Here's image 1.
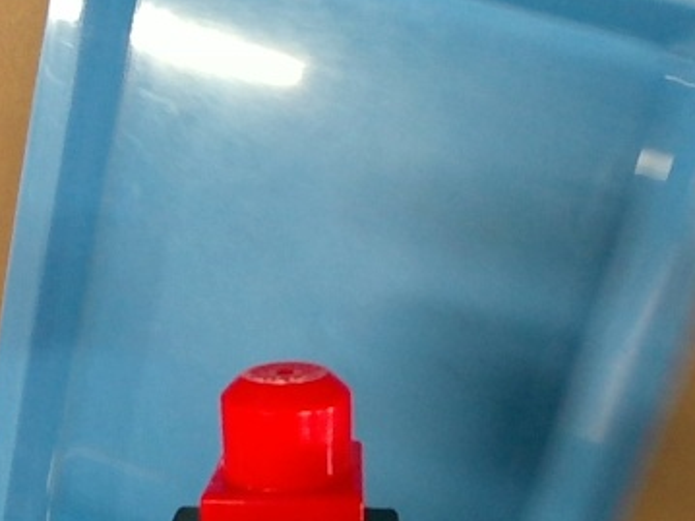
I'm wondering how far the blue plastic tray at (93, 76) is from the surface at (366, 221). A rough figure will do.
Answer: about 123 mm
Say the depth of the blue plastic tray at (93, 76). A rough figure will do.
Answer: about 297 mm
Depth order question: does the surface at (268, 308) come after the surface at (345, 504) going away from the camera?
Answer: yes
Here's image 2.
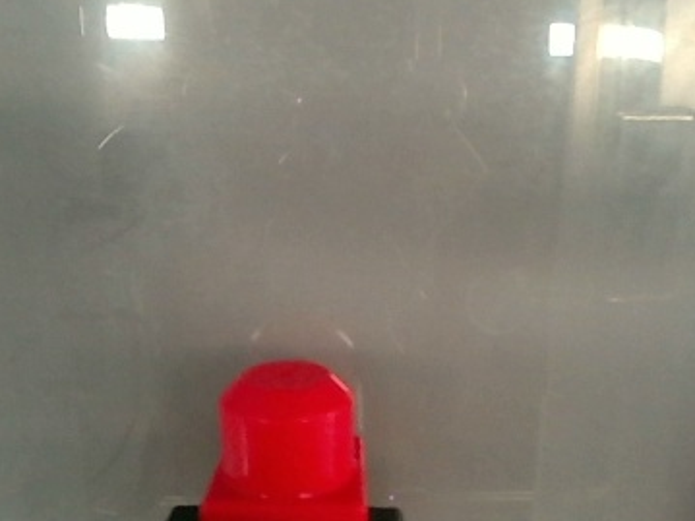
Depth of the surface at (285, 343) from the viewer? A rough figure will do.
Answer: about 160 mm
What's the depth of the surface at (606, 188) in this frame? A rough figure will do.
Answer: about 152 mm
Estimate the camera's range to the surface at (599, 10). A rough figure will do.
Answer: about 145 mm
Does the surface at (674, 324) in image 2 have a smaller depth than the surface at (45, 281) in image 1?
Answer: yes
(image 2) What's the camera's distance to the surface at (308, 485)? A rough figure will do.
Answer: about 136 mm
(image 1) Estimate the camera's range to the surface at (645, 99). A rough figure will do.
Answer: about 300 mm
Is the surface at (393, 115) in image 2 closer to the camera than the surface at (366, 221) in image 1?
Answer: yes
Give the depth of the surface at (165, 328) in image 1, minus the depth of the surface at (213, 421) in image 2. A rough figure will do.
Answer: 162 mm
